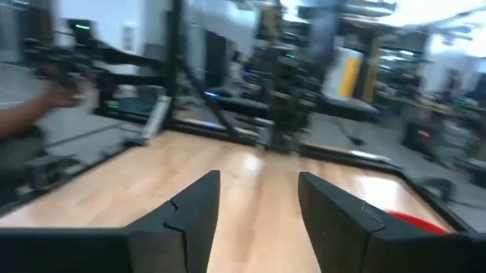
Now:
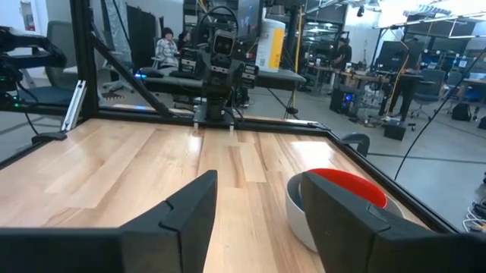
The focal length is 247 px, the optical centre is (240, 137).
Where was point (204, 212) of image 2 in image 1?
on the gripper
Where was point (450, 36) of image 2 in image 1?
out of view
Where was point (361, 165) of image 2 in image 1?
[442, 215]
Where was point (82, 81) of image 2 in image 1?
[164, 97]
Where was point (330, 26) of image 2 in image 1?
[410, 54]
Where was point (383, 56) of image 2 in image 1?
[473, 89]
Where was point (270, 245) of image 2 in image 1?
out of view
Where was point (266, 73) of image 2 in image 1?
[335, 102]
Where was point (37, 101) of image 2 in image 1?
[125, 109]
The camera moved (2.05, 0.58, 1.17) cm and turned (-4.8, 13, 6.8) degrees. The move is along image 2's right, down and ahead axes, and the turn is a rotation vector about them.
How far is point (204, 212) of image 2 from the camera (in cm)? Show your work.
In image 1: it moves with the camera, so can't triangulate
Depth by eye ≈ 8.0 cm
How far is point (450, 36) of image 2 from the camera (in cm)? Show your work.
In image 1: out of view, so can't triangulate
Depth by eye ≈ 432.3 cm
